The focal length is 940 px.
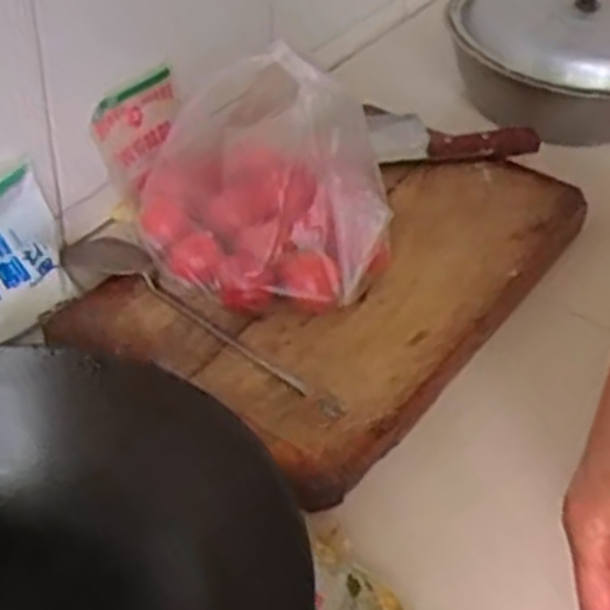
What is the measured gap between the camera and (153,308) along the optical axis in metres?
0.78

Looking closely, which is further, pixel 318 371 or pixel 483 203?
pixel 483 203

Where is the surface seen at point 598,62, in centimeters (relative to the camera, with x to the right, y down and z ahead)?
(33.4, -27.7, 106.1)

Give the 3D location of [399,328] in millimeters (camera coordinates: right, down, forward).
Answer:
(79, 19, 789)

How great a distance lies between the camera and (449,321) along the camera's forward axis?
0.80 metres

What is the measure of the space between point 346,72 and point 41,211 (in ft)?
1.79

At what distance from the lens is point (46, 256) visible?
0.77m

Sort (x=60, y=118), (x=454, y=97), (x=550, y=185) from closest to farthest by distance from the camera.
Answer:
1. (x=60, y=118)
2. (x=550, y=185)
3. (x=454, y=97)

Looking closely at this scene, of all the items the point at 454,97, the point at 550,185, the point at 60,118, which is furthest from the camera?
the point at 454,97

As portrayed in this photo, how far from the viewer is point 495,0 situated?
3.701ft

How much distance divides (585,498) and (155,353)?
1.244 ft

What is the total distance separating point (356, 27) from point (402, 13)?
0.414 ft

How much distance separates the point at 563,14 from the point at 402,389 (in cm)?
59.9

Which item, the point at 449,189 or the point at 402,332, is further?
the point at 449,189

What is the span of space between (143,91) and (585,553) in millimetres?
573

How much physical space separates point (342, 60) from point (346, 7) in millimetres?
65

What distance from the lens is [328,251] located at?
0.77 m

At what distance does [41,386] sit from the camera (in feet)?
1.81

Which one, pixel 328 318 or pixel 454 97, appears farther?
pixel 454 97

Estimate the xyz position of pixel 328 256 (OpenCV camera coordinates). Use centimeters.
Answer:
(1.9, -3.9, 76.6)

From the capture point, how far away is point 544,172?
0.99 meters

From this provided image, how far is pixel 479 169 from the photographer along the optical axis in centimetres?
97.9

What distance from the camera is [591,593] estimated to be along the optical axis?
46.6cm
